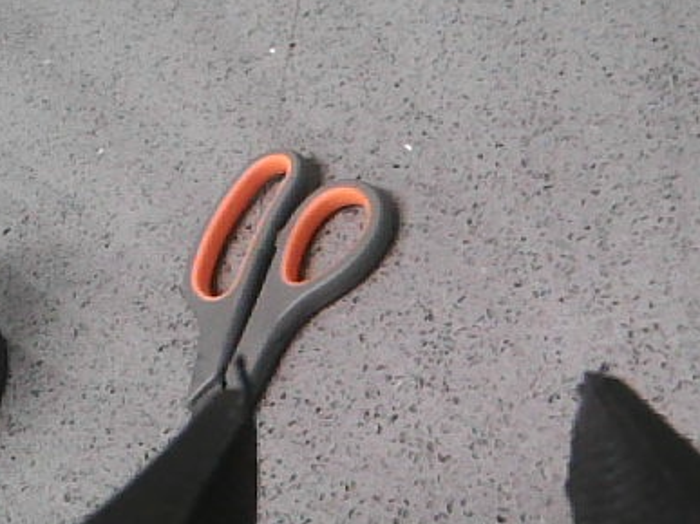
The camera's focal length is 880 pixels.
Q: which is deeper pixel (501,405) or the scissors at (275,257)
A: The scissors at (275,257)
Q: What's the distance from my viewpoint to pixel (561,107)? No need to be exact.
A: 313 millimeters
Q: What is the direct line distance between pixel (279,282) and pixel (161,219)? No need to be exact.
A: 85 millimeters
